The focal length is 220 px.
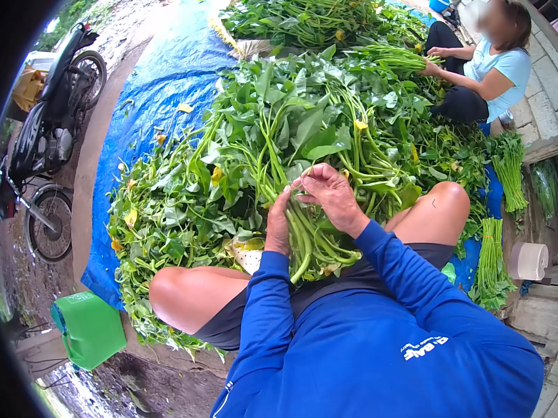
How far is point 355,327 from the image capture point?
10.96 inches

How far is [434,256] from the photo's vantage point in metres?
0.383

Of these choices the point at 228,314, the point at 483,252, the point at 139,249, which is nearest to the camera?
the point at 228,314

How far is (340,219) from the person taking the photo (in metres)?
0.385

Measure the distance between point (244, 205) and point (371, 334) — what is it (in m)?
0.625

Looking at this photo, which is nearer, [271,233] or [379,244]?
[379,244]

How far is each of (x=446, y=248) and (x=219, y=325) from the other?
0.527 metres

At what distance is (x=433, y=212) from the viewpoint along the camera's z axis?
393 mm

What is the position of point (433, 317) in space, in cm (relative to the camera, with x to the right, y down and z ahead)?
(25.0, 18.4, 25.6)

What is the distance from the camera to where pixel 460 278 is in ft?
2.316

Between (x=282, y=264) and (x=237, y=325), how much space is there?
0.163 metres

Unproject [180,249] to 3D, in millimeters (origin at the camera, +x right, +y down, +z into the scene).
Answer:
(-315, 123, 622)

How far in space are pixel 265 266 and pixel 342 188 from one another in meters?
0.221

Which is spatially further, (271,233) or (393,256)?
(271,233)

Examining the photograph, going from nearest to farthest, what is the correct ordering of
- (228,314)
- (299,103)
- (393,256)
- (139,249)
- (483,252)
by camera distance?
(393,256), (228,314), (299,103), (139,249), (483,252)

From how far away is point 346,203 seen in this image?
376 millimetres

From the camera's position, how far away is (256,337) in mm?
343

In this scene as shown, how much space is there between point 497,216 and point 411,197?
0.918 metres

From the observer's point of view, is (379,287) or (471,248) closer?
(379,287)

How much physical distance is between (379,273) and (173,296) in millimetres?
402

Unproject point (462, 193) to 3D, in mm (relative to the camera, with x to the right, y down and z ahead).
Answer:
(417, -40, 361)

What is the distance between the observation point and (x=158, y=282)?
0.362 m

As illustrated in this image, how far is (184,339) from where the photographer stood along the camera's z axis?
2.265ft
